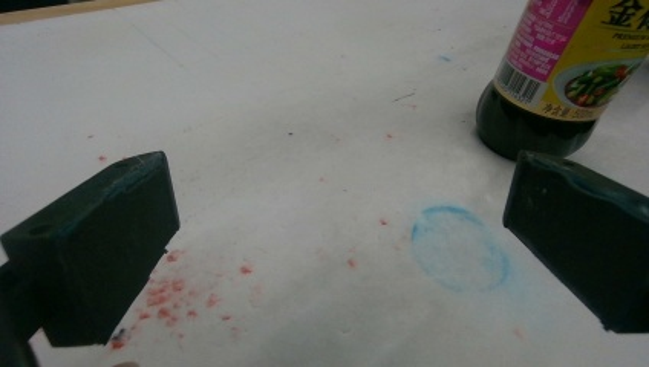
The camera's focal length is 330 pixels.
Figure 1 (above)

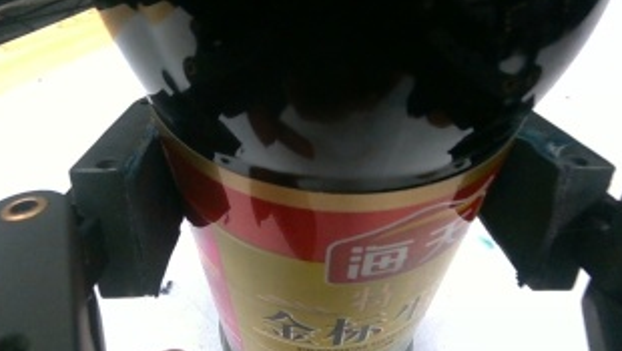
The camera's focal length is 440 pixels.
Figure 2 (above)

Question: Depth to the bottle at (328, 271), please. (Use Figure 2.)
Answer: 8.2 centimetres

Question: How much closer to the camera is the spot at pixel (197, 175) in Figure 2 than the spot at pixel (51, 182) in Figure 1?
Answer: 8.9 centimetres

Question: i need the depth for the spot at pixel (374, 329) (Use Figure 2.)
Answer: 10.1 centimetres

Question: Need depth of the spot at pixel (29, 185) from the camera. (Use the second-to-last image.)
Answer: 16.1 centimetres

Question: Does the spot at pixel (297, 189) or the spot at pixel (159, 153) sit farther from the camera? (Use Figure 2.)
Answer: the spot at pixel (159, 153)

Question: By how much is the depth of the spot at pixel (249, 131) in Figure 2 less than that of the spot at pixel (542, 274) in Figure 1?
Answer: 9.4 centimetres

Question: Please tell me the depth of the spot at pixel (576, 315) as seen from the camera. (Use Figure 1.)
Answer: 14.3 centimetres

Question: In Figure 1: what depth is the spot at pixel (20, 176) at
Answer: 16.4 centimetres

